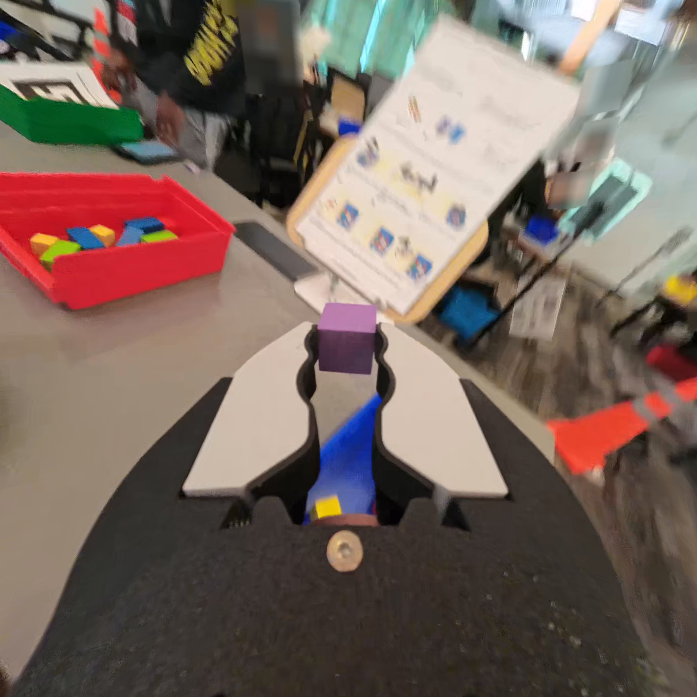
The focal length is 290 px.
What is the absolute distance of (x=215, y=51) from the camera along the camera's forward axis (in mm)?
877

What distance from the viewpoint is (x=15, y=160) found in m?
0.653

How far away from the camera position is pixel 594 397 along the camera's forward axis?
231.5 centimetres

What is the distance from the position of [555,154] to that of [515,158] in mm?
3071

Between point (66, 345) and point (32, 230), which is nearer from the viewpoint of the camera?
point (66, 345)

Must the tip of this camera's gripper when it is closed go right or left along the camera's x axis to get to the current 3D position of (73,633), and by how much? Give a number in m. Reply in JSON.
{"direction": "left", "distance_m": 0.040}

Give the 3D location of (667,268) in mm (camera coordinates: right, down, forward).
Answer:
(4644, -1160, 4259)

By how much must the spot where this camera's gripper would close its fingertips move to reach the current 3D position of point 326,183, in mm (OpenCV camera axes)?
(-43, -312, 428)

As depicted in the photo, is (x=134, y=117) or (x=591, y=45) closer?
(x=134, y=117)

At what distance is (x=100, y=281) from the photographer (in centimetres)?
43.0

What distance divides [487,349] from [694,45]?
16.130 ft

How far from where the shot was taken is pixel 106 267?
0.421 m

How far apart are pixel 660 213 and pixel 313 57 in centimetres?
520.4

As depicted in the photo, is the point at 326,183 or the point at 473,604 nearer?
the point at 473,604

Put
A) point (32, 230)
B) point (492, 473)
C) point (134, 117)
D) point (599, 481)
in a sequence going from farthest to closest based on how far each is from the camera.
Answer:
point (599, 481), point (134, 117), point (32, 230), point (492, 473)

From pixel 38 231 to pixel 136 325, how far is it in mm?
248

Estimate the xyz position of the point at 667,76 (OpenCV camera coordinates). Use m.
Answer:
(4.205, -3.592, 3.860)

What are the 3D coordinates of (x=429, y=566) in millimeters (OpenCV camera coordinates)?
(13, 35, 47)

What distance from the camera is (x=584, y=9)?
3445 mm

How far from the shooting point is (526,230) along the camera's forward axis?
7.267ft

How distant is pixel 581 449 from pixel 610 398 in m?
1.145

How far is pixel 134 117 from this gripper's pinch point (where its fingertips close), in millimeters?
1180

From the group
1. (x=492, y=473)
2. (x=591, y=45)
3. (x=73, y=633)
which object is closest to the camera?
(x=73, y=633)

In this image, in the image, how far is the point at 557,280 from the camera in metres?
2.021

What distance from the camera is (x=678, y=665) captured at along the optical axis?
1102 mm

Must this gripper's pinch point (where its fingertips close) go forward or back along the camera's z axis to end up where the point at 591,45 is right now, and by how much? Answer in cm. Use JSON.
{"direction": "forward", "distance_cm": 320.3}

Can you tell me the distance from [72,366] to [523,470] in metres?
0.510
